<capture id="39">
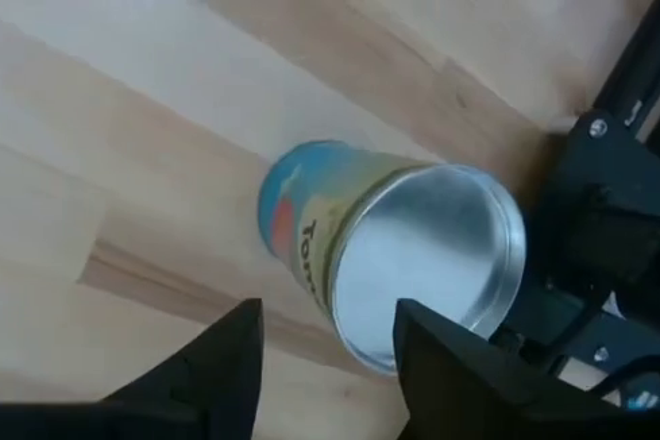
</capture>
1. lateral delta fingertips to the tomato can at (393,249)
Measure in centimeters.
right by 1.8 centimetres
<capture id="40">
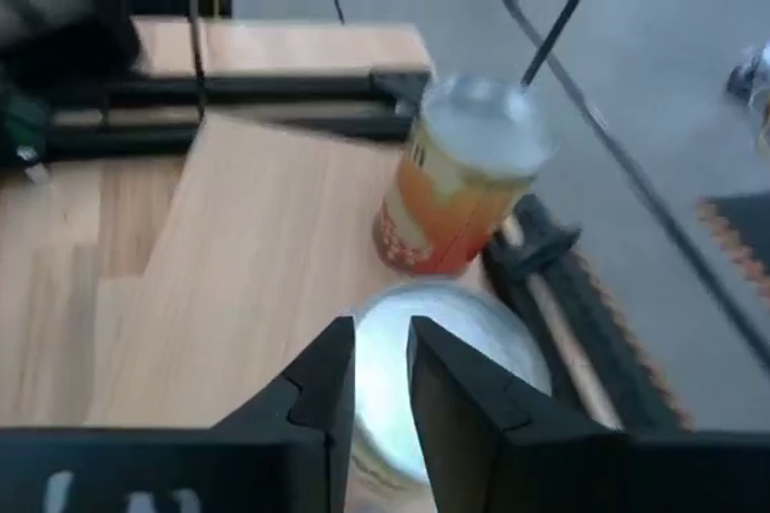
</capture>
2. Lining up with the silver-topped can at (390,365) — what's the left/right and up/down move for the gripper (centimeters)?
right by 0.5 centimetres, down by 3.0 centimetres
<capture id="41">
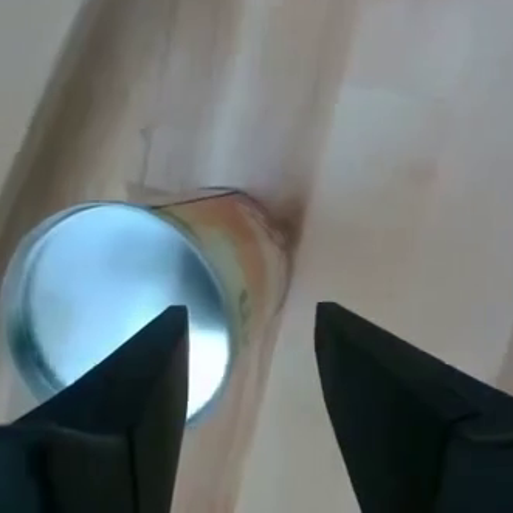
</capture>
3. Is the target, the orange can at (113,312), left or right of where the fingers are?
left
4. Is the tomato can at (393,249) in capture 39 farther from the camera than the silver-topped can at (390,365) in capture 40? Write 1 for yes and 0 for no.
0
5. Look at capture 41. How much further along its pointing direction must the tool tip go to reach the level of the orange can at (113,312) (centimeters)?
1.6 centimetres
